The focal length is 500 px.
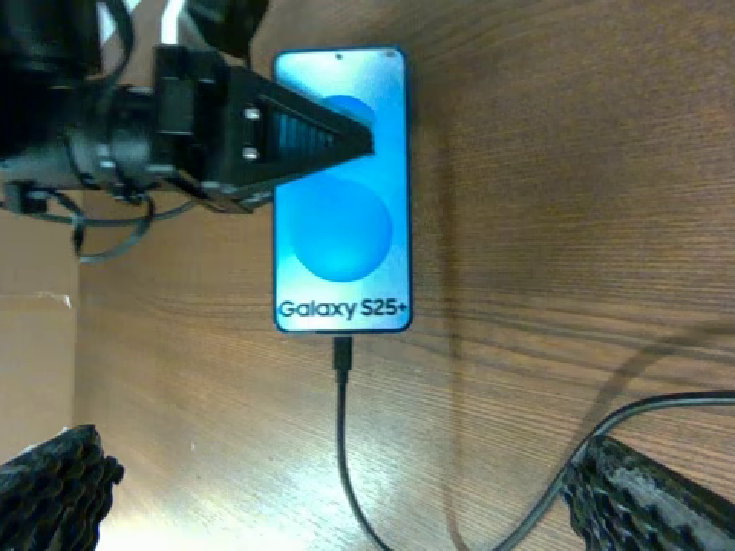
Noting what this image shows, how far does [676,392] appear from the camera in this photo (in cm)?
19.5

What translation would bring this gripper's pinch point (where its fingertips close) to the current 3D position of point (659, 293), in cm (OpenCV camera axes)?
(11.9, -2.8, 10.6)

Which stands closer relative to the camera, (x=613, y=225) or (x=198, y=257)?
(x=613, y=225)

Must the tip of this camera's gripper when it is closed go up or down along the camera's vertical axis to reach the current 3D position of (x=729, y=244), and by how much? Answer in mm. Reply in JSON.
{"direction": "up", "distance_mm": 46}

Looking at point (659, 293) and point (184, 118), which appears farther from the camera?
point (184, 118)

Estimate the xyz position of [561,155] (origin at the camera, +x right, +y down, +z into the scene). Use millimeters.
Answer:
(89, -55, 232)

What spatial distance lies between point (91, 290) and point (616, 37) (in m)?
0.801

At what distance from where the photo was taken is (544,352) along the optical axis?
0.766 ft

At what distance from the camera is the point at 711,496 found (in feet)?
0.228

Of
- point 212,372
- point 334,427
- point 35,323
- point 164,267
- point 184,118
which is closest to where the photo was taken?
point 184,118

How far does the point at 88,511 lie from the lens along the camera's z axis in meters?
0.086

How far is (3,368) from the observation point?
29.88 inches

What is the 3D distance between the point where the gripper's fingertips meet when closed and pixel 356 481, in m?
0.245

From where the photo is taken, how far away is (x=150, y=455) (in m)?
0.570

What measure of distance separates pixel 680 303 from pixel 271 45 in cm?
36.8

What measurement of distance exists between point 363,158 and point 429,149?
71 millimetres

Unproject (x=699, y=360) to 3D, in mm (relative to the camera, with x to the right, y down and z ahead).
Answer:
(124, 32, 190)

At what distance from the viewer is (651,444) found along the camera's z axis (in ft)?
0.655

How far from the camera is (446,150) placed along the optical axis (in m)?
0.280

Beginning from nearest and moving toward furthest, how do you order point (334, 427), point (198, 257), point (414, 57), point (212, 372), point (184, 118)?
point (184, 118)
point (414, 57)
point (334, 427)
point (212, 372)
point (198, 257)

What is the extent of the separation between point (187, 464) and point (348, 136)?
412 millimetres

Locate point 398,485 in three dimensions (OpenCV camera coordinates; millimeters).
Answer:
(18, 124, 294)

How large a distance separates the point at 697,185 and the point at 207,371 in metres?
0.419

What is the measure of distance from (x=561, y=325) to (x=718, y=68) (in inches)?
4.57

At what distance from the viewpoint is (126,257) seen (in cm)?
66.6

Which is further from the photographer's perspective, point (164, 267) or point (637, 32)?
point (164, 267)

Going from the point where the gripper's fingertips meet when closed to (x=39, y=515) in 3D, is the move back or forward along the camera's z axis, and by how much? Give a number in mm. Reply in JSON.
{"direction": "back", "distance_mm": 22}
